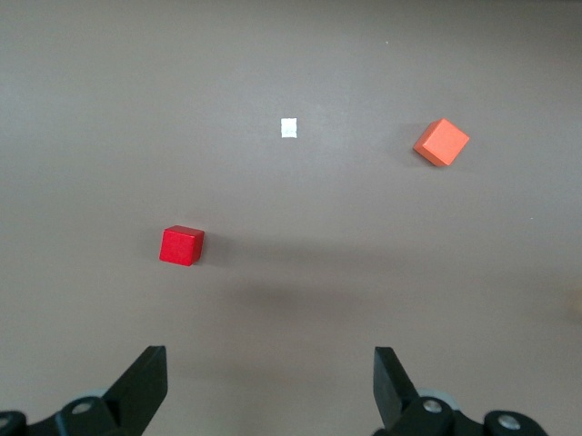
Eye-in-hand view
distance from the orange-red cube at column 442, row 143 to point column 406, row 186 is roughly 9 centimeters
In camera coordinates, the orange-red cube at column 442, row 143 has a depth of 50 centimeters.
The straight-line distance between point column 392, row 275 and the red block at column 181, row 245 is 34 centimeters.
The distance between the lens and the red block at column 181, row 245 is 53 centimeters.
From the viewpoint of this photo, point column 528, row 320 is 58 centimeters away.
The camera is separated from point column 161, row 331 by 61 centimeters.
